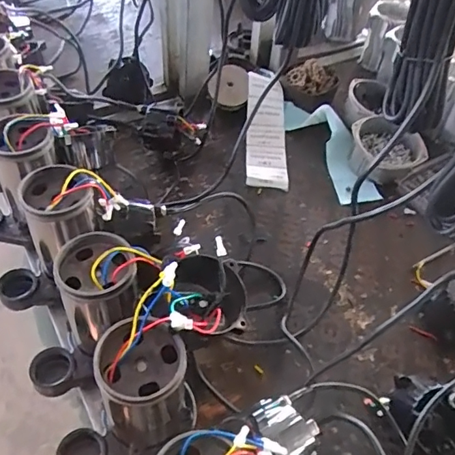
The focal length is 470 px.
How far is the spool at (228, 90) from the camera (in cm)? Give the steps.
Opposite edges: (228, 64), (228, 110)
True size ≈ 10.0 cm
Size in pixels = 110 - 64 = 46 px
Depth = focal length × true size / size in pixels = 470 × 10.0 / 46 = 102.2 cm
